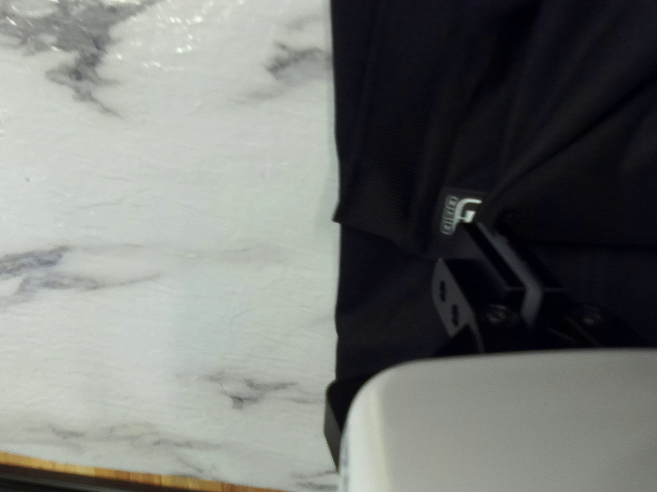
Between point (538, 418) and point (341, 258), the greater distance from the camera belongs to point (341, 258).
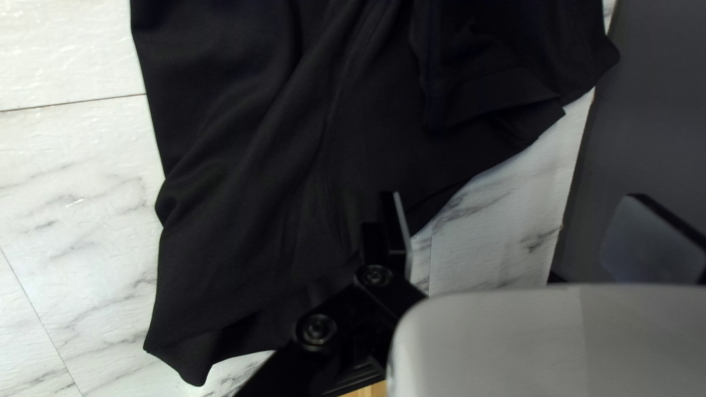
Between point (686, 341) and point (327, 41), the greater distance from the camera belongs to point (327, 41).
